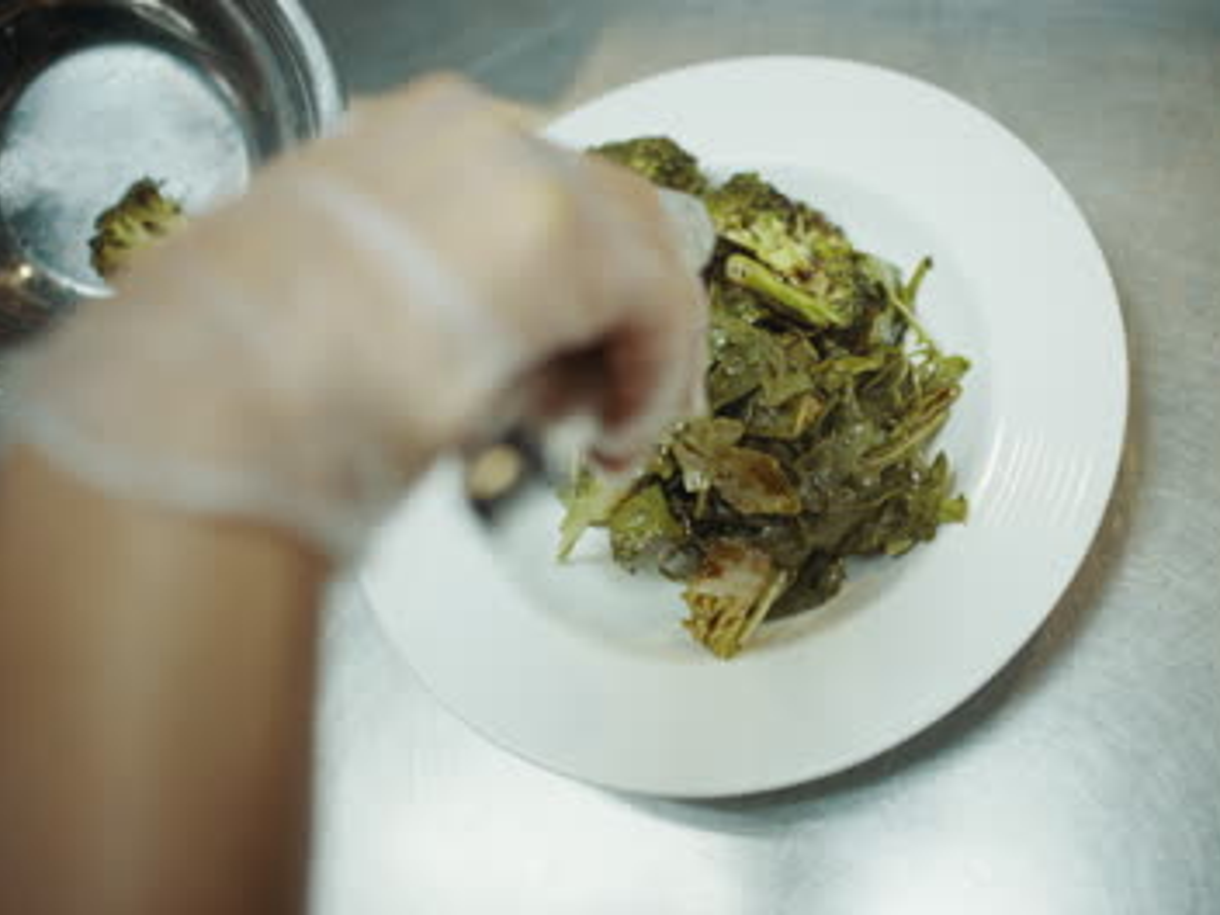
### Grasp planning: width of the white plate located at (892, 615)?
It measures about 27.0 cm.

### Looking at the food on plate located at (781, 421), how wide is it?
14.6 cm

